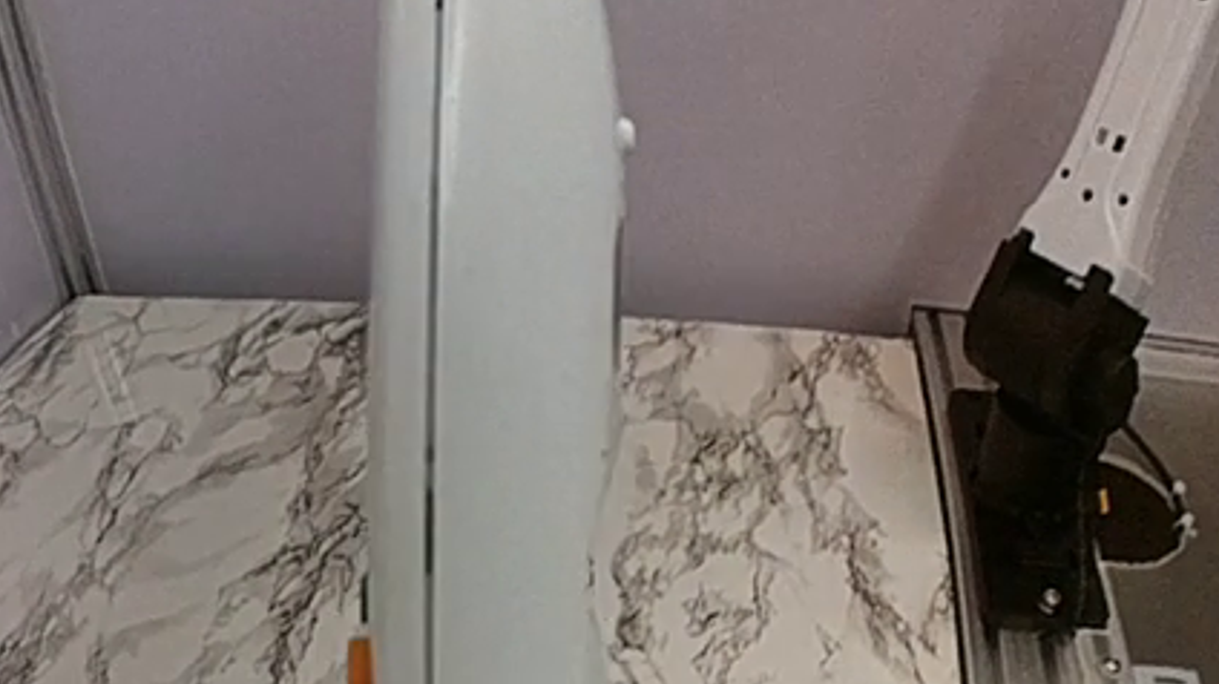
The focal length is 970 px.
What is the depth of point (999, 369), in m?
0.42
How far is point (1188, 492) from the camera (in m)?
0.47
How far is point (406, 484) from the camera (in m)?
0.07
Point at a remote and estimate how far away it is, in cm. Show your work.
Pixel: (498, 464)
Endpoints: (368, 484), (601, 492)
Apparent size = sqrt((601 - 368)^2 + (492 - 484)^2) = 233 px
Real size ≈ 1.6 cm
Distance = focal length * real size / apparent size = 970 * 1.6 / 233 = 6.7 cm
